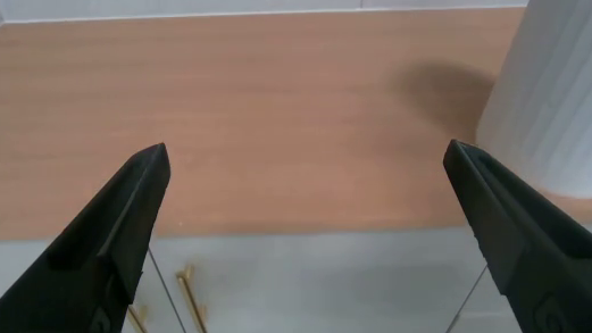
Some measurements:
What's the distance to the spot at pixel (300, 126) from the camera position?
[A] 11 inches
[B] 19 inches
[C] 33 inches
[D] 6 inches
[B] 19 inches

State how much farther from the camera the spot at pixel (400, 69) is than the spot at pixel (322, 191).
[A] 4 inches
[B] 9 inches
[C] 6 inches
[B] 9 inches

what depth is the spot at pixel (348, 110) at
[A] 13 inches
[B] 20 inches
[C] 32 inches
[B] 20 inches

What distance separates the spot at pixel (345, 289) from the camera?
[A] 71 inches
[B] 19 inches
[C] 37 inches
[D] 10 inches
[B] 19 inches

